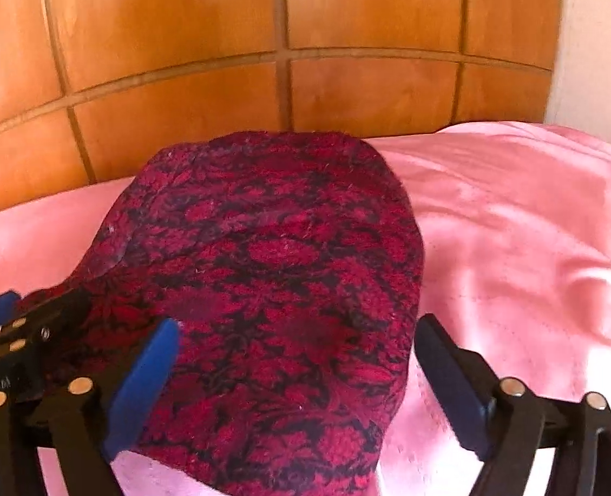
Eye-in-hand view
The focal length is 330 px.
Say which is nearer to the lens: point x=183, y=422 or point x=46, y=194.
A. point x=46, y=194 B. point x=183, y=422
B
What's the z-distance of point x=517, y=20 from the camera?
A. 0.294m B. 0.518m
B
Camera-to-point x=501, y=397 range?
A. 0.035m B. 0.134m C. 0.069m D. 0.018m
C
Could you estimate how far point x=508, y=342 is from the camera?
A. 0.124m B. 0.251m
B
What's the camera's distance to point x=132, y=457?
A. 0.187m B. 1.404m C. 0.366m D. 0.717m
A
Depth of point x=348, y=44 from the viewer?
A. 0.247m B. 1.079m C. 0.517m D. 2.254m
C
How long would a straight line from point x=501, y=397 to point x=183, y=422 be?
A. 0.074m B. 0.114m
B
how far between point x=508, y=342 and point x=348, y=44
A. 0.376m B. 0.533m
B
